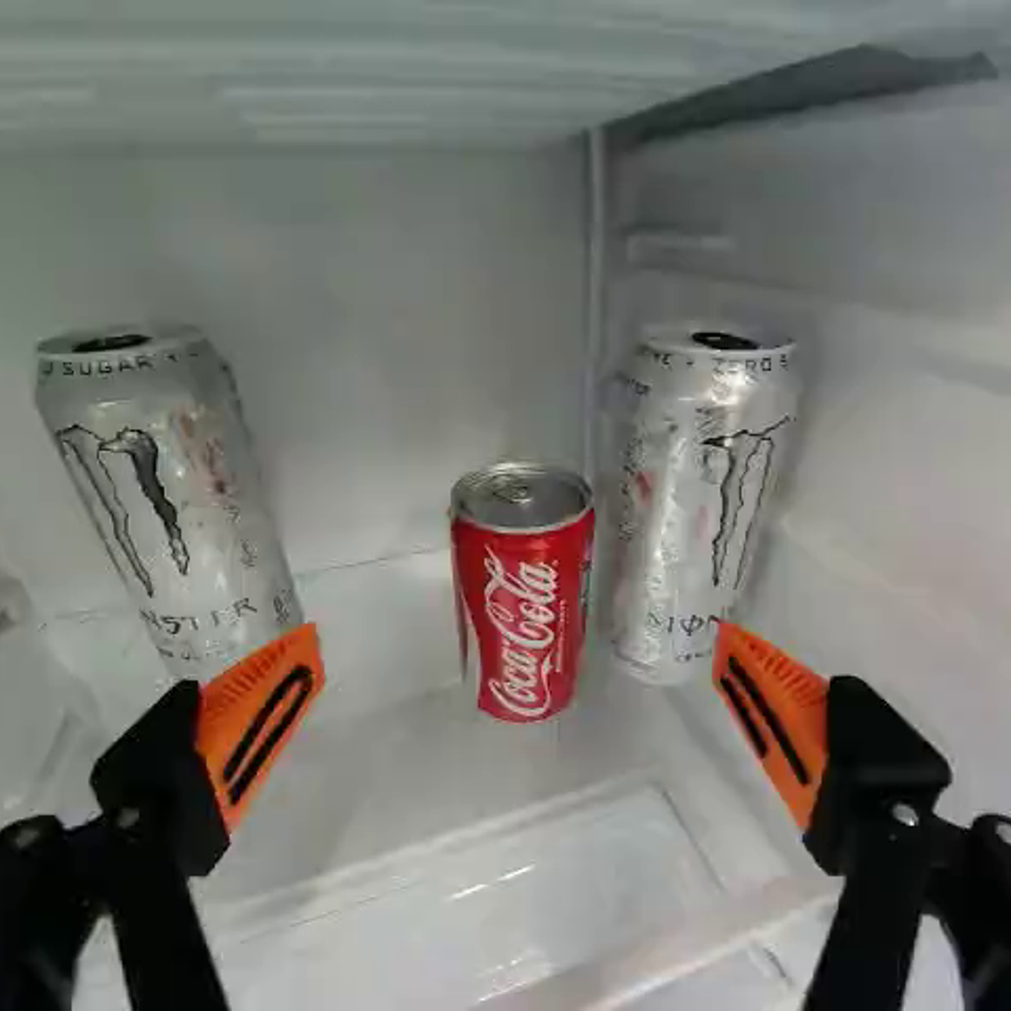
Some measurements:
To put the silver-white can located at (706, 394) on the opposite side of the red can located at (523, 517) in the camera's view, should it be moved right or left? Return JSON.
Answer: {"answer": "left"}
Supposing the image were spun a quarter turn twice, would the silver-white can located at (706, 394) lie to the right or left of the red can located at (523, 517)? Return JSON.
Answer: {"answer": "left"}
